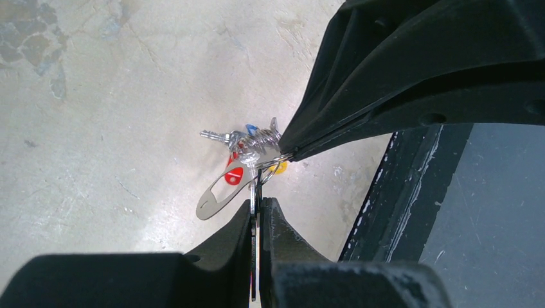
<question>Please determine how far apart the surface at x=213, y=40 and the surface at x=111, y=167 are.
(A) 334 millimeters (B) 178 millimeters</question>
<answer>B</answer>
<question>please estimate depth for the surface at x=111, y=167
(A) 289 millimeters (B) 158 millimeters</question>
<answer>A</answer>
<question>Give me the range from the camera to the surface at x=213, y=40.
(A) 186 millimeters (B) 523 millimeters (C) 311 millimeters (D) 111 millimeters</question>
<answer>C</answer>
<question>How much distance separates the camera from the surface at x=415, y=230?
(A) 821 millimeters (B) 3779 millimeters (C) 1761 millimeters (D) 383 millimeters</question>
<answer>D</answer>
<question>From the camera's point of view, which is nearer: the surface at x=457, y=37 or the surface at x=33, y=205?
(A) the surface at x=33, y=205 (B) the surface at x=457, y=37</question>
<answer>B</answer>
